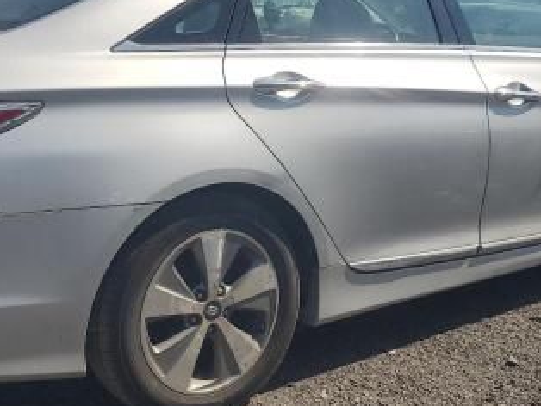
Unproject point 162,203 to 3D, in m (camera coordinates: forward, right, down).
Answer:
(2.92, -0.33, 0.00)

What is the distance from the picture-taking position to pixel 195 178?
9.75ft

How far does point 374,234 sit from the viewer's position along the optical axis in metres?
3.51

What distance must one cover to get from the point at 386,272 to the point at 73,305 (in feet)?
4.13

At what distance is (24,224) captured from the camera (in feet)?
8.91

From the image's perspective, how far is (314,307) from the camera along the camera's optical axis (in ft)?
11.2

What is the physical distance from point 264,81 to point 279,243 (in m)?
0.54

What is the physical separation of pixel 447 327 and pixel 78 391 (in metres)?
1.57

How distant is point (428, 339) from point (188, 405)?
1239mm

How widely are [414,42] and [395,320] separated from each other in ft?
3.98

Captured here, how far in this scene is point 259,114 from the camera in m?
3.16

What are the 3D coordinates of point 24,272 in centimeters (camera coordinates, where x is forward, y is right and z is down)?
(274, -70, 20)

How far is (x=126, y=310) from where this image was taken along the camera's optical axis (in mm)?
2925

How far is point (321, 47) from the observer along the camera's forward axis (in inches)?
135

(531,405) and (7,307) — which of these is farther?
(531,405)

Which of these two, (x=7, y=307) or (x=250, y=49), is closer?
(x=7, y=307)

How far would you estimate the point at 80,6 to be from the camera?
3.07 metres

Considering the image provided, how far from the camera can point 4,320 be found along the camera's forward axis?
109 inches

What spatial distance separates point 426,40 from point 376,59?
35 centimetres

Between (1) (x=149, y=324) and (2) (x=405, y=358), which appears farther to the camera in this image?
(2) (x=405, y=358)

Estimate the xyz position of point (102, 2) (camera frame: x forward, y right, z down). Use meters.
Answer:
(3.09, -0.54, -0.65)
